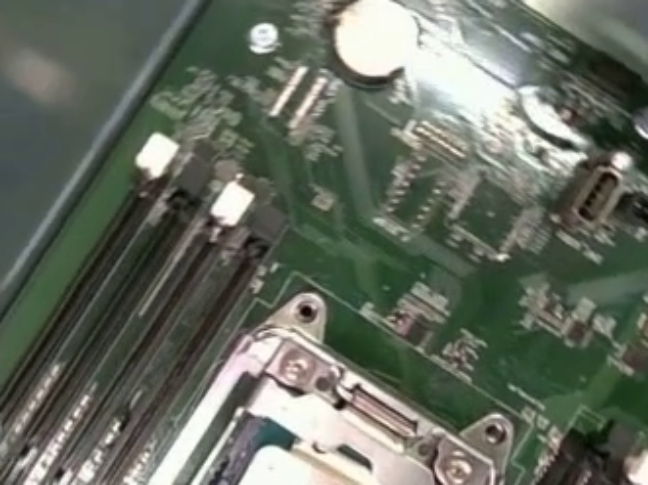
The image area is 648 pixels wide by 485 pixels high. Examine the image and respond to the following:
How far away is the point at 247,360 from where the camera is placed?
19.1cm

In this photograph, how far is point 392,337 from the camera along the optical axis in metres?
0.196

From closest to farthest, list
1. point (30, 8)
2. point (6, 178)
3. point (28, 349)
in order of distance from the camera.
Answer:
point (30, 8)
point (6, 178)
point (28, 349)

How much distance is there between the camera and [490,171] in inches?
7.83

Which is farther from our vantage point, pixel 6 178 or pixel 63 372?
pixel 63 372

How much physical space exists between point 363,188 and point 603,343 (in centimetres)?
7.2

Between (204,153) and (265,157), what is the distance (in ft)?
0.050

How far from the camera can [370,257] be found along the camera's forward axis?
0.643ft

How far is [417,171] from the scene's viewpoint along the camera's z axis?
0.647ft

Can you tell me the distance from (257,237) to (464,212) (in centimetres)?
5.4

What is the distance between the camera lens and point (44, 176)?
164 mm

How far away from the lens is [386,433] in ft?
0.622

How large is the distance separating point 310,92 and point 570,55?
0.067 m

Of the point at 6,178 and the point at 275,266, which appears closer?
the point at 6,178

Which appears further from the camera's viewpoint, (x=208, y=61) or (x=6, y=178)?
(x=208, y=61)

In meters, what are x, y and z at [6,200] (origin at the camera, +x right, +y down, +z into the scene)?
(-0.063, -0.008, 0.150)

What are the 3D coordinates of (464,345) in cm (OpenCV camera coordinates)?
(3.5, 2.6, 19.7)

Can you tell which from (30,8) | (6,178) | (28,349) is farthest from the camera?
(28,349)

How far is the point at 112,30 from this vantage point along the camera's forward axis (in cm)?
15.0

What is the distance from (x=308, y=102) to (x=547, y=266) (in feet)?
0.239

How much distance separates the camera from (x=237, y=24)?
194 millimetres

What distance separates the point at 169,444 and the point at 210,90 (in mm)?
88

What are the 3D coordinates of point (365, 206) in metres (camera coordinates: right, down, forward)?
(0.010, -0.009, 0.196)
